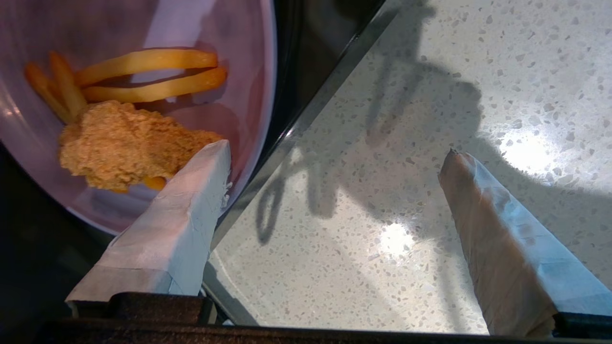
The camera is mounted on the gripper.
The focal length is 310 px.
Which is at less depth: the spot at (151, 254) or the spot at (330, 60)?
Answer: spot at (151, 254)
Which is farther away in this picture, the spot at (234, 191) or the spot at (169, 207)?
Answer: spot at (234, 191)
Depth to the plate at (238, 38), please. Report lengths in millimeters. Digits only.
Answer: 135
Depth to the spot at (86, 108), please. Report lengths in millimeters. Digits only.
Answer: 143
